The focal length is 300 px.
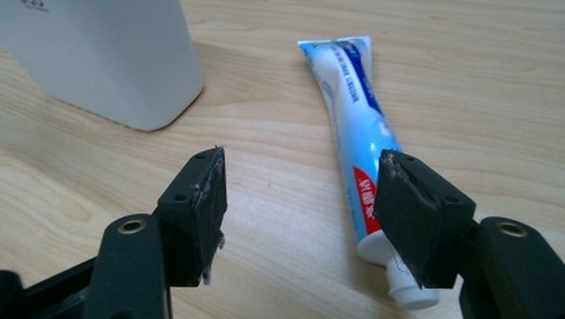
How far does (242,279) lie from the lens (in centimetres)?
14.8

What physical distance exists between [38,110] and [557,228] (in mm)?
364

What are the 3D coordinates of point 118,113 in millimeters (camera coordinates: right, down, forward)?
(-114, -32, 207)

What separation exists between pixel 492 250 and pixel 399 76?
0.199 meters

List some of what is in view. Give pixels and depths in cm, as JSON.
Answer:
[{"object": "bench", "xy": [483, 99], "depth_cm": 21.4}, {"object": "white container", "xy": [102, 50], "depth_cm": 16.2}, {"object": "toothpaste tube", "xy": [356, 125], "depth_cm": 15.9}]

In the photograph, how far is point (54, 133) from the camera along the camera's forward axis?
226mm

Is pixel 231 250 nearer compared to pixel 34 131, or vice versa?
pixel 231 250

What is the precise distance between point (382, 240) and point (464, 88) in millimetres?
174

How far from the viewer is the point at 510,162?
17.9cm

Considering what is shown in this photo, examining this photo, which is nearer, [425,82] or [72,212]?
[72,212]

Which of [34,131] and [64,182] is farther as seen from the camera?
[34,131]

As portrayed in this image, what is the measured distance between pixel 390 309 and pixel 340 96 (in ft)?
0.376

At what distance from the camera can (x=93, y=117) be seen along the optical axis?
9.25 inches

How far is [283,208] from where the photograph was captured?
0.560 ft

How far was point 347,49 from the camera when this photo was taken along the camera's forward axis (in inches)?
8.24

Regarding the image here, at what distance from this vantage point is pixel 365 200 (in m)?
0.134

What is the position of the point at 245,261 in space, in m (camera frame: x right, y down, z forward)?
(-0.019, 0.052, 0.153)

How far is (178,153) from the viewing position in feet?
0.668
